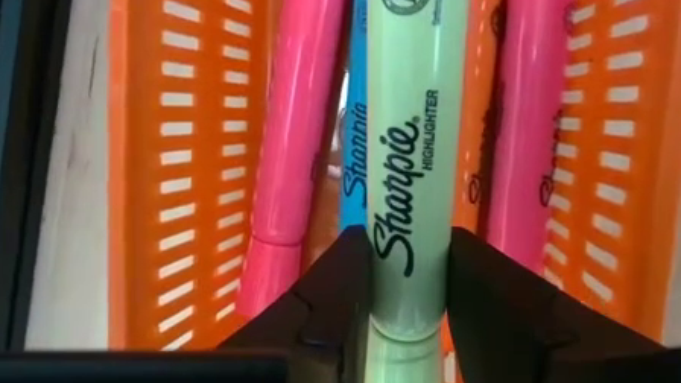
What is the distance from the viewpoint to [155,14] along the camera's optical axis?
0.359 feet

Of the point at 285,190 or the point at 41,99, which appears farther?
the point at 41,99

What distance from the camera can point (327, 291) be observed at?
0.075 meters

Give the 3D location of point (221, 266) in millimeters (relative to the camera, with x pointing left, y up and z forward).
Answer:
(33, -21, 142)

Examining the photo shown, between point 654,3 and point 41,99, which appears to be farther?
point 41,99

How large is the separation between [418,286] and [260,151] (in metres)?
0.066

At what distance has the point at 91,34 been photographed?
0.164 meters

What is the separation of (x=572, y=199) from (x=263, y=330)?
3.45 inches

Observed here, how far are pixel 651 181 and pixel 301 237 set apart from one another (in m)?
0.089

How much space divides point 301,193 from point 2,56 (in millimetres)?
104

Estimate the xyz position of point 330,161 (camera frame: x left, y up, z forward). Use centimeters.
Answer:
(0.3, 0.9, 14.5)

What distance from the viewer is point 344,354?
2.35 inches

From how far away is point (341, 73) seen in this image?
0.138 metres

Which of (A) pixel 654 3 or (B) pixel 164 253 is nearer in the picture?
(A) pixel 654 3

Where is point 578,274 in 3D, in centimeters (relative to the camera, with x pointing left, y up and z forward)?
(-5.6, -2.0, 11.5)

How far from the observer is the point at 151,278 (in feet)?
0.388

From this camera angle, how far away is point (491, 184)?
133mm

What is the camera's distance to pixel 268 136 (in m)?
0.137

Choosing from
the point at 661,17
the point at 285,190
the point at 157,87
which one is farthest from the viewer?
the point at 285,190

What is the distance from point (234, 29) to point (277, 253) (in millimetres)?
63

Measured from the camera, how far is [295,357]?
37mm

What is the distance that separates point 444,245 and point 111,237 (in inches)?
2.79

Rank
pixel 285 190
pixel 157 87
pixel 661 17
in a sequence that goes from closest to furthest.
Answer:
pixel 661 17, pixel 157 87, pixel 285 190
